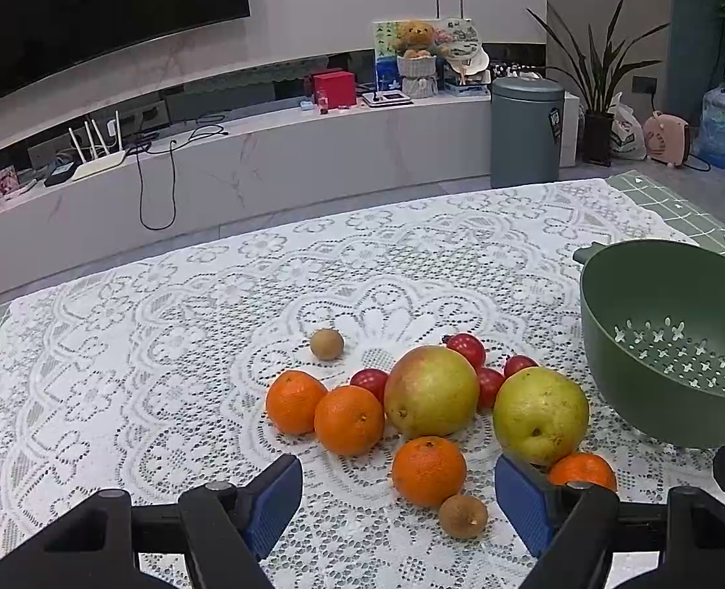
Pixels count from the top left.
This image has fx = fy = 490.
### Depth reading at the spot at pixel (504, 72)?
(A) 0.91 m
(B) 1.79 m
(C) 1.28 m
(B) 1.79 m

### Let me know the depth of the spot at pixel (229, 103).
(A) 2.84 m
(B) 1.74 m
(B) 1.74 m

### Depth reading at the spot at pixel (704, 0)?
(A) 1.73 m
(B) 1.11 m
(A) 1.73 m

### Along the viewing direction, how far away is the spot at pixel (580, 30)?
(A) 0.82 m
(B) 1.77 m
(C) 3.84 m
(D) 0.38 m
(B) 1.77 m

